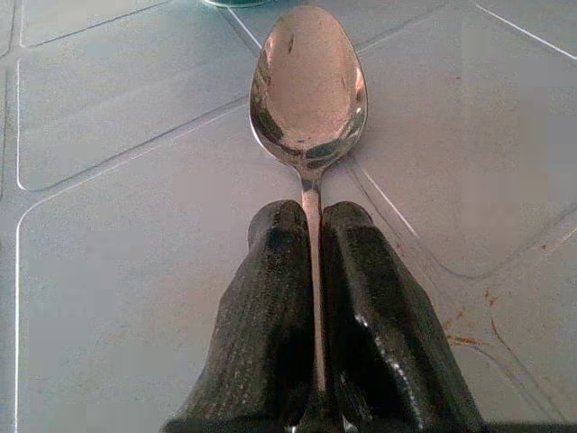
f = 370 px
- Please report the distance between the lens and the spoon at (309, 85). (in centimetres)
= 13.0
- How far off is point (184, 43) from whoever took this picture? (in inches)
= 7.3
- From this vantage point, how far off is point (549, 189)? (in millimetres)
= 114
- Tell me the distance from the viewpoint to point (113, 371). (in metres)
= 0.089
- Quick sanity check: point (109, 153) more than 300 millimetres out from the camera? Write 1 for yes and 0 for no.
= 0
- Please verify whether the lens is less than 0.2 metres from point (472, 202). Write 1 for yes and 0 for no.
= 1
